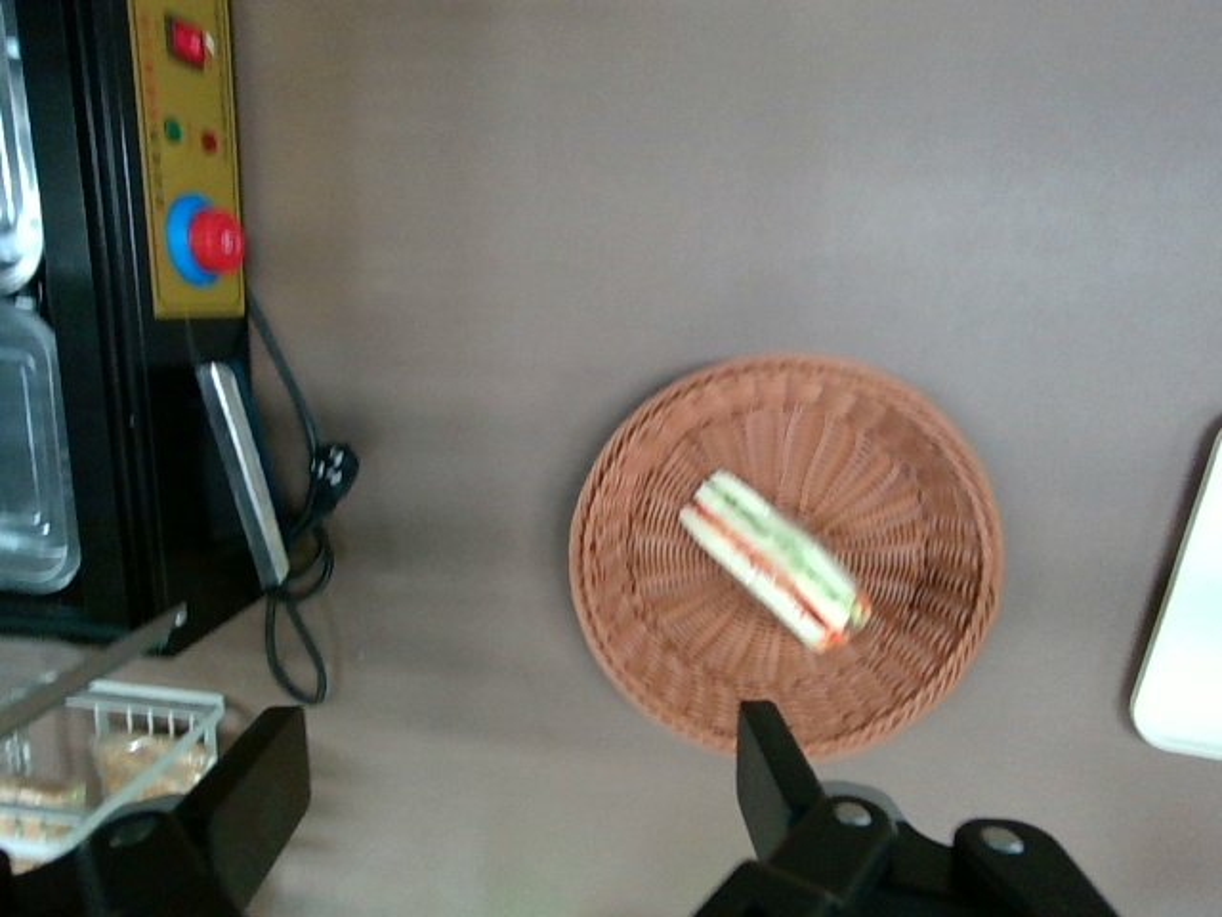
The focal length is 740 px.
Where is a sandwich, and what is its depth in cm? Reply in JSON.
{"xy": [772, 562], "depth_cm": 46.8}
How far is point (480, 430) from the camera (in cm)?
56.4
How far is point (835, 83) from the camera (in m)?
0.49
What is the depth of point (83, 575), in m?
0.45
